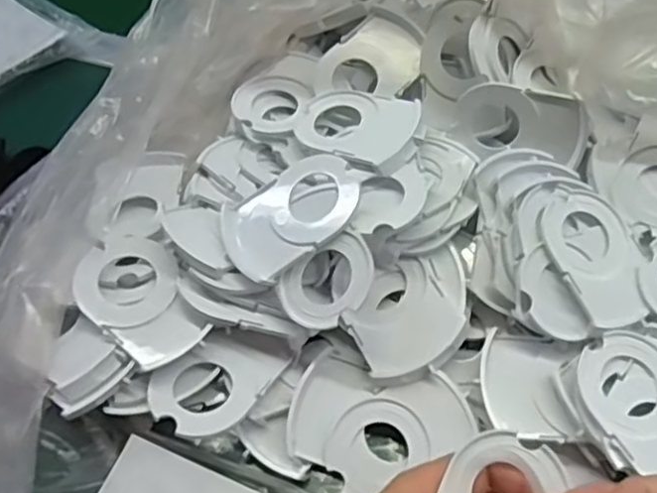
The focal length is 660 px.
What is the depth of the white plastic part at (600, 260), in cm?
36.3
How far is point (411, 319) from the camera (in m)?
0.357
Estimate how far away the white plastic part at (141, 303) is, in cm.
35.8
